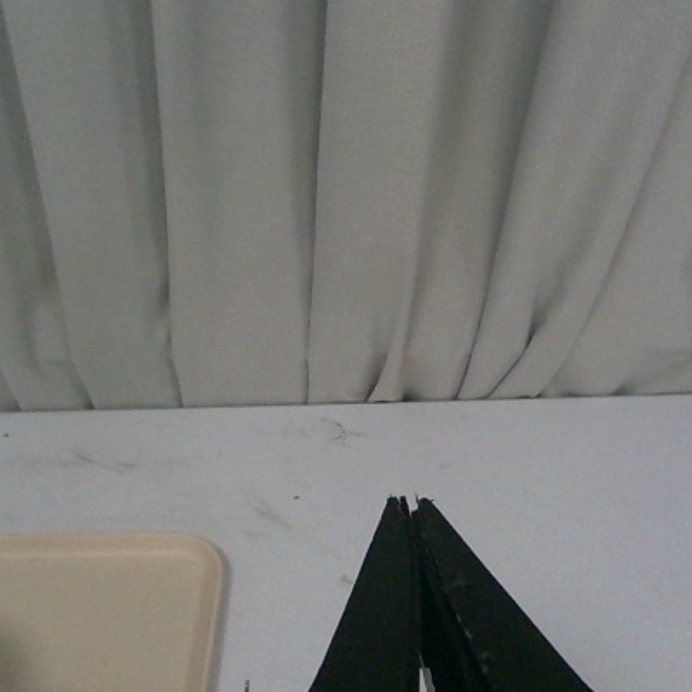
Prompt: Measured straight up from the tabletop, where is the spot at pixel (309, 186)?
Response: around 19.4 cm

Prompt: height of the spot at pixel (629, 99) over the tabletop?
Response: around 25.0 cm

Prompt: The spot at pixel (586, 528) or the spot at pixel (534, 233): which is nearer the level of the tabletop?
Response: the spot at pixel (586, 528)

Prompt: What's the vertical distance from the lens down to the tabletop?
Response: around 34.1 cm

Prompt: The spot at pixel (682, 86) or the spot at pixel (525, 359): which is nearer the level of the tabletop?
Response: the spot at pixel (525, 359)

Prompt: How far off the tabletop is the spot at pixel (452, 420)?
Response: around 0.0 cm

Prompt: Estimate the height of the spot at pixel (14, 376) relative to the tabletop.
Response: around 4.5 cm

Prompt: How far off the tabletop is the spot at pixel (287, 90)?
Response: around 25.3 cm

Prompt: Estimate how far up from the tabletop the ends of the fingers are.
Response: around 26.8 cm

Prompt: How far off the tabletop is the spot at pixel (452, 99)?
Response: around 24.7 cm

